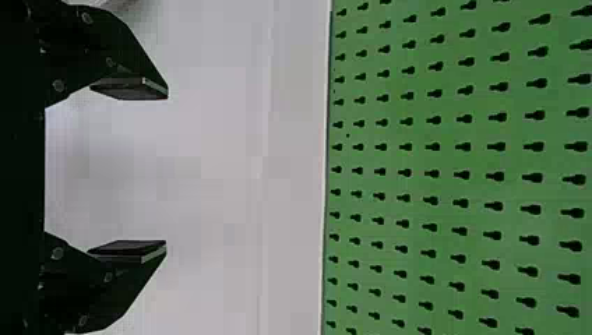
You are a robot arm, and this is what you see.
Question: Estimate the camera's range to the spot at pixel (134, 120).
Answer: 33.2 centimetres or so.

Question: Where along the depth axis is the spot at pixel (57, 159), counting from the camera?
Answer: That's 27.6 centimetres.

Question: Taking depth into account, what's the distance between the spot at pixel (469, 211) and the spot at pixel (134, 120)?
Answer: About 53.3 centimetres apart.

